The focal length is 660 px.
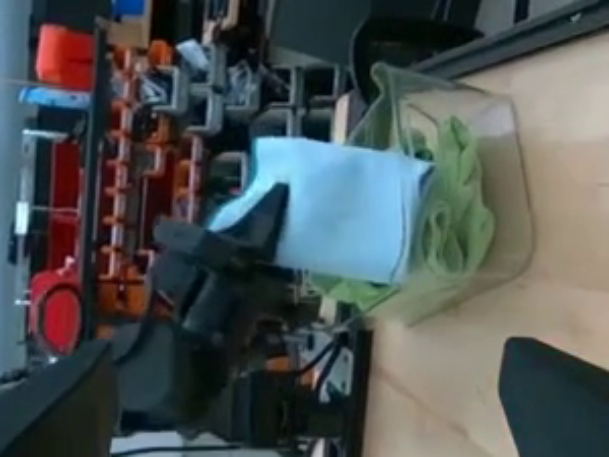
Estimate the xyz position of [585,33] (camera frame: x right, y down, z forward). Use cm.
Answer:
(17.9, -12.5, 44.2)

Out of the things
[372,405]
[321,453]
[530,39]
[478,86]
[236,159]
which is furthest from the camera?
[236,159]

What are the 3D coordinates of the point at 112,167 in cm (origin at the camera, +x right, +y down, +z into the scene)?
(-69.7, -22.0, 232.7)

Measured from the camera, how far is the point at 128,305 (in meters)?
2.661

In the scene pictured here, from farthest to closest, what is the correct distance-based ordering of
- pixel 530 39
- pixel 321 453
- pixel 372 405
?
pixel 321 453
pixel 372 405
pixel 530 39

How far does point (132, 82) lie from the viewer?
7.573 ft

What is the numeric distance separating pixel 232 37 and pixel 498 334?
2120mm

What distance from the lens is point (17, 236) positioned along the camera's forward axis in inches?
172.19

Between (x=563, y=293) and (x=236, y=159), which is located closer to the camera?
(x=563, y=293)

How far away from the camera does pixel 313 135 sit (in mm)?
2480

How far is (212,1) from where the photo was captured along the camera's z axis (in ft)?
8.215

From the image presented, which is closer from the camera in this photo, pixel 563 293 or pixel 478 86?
pixel 563 293

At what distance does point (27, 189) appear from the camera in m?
4.400

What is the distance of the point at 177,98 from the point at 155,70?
0.443 feet

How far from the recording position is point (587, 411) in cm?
8.5

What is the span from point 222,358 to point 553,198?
26.1cm

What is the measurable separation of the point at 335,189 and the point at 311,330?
1.329ft

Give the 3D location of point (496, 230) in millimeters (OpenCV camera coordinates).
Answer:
(146, 2, 520)

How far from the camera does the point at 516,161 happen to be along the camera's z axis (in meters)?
0.505

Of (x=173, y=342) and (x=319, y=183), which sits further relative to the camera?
(x=319, y=183)

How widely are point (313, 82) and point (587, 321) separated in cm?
218.0

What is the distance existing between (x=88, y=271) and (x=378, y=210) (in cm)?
208.6

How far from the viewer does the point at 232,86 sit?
93.75 inches
